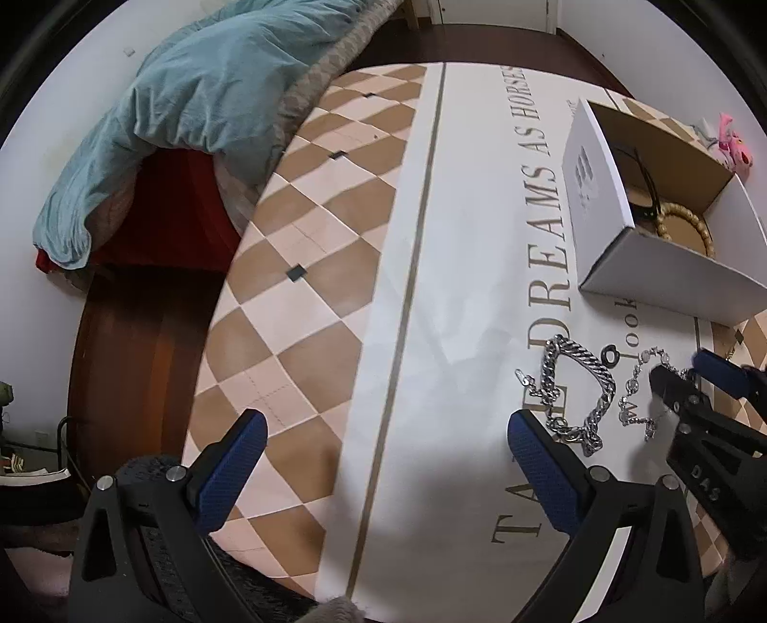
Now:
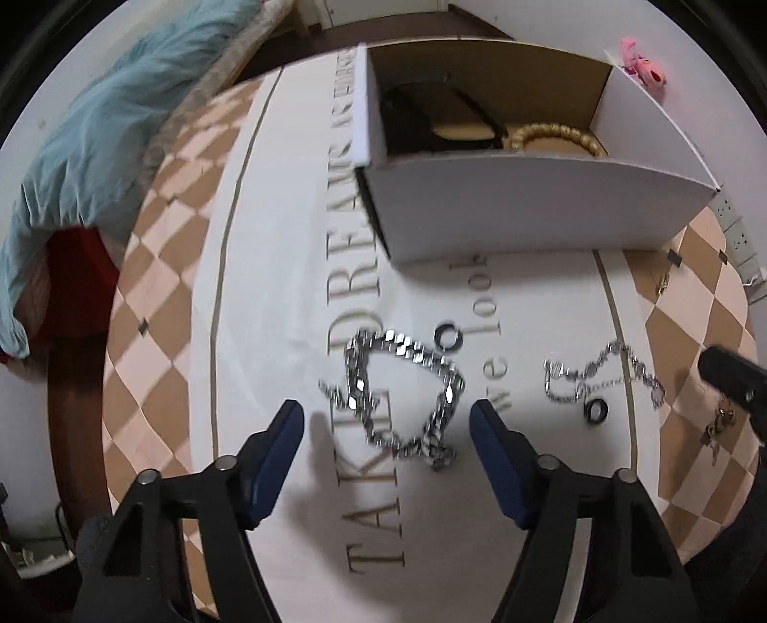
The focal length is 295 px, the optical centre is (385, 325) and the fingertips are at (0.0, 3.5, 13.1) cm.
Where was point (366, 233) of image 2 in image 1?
[561, 255]
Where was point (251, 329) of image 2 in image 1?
[455, 310]
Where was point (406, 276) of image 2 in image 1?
[587, 301]
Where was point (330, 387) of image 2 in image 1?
[526, 376]
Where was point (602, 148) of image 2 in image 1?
[709, 236]
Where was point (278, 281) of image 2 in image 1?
[484, 272]
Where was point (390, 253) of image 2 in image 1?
[585, 283]
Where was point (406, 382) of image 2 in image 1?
[580, 383]
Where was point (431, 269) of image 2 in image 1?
[604, 301]
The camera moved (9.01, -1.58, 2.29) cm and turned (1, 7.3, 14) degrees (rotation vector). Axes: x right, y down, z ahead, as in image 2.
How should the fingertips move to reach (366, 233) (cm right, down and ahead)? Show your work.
Same point in image 1: (561, 255)
Lens distortion: too large to triangulate
Estimated depth ≈ 15.6 cm
Right of the camera ≈ -1.0 cm
Down from the camera ≈ -5.1 cm
Offset = (right, down, depth) − fingertips = (-1.0, -5.1, 15.6) − (0.0, 3.5, 13.1) = (-1.0, -8.6, 2.5) cm
Between the fingers? no
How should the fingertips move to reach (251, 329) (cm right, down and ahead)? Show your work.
Same point in image 1: (455, 310)
Lens distortion: too large to triangulate
Estimated depth ≈ 15.2 cm
Right of the camera ≈ -7.5 cm
Down from the camera ≈ 0.2 cm
Offset = (right, down, depth) − fingertips = (-7.5, 0.2, 15.2) − (0.0, 3.5, 13.1) = (-7.5, -3.3, 2.1) cm
Between the fingers? no
